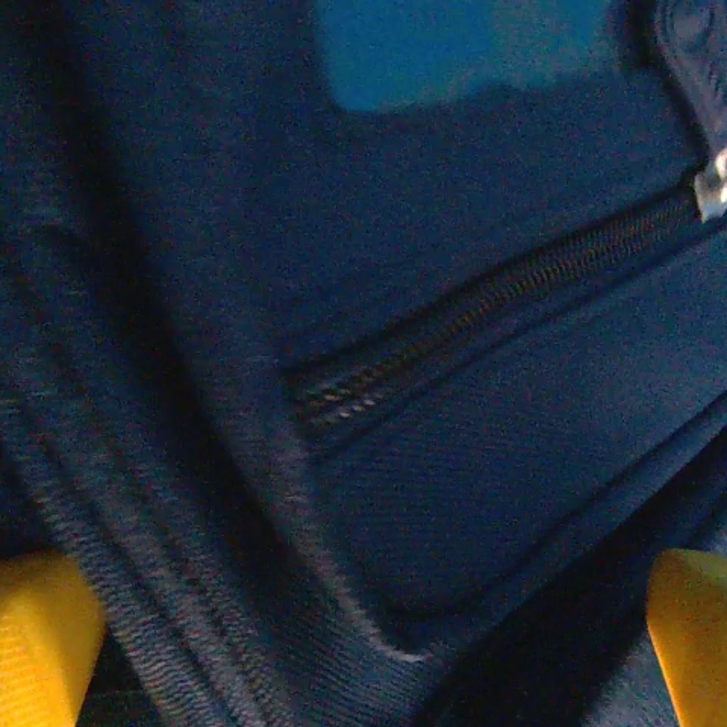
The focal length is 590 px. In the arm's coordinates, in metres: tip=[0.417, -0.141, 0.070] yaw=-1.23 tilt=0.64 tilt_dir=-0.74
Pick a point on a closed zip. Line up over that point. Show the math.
Closed zip: at (491, 311)
Spot straight below the gripper: (377, 579)
Offset right in the picture ~ 0.024 m
Offset up in the picture ~ 0.040 m
Picture right, in the arm's axes = (cos(yaw), sin(yaw)) = (cos(-1.23), sin(-1.23)) = (0.334, -0.942)
Picture up, in the arm's axes = (-sin(yaw), cos(yaw)) = (0.942, 0.334)
Move = offset right * picture right + offset up * picture up = 0.024 * (0.334, -0.942) + 0.040 * (0.942, 0.334) = (0.046, -0.009) m
New position = tip + move = (0.417, -0.141) + (0.046, -0.009) = (0.463, -0.150) m
Length of the move = sqrt(0.046**2 + (-0.009)**2) = 0.047 m
Lined up before the move (within 0.02 m)? 0.047 >= 0.02, so no
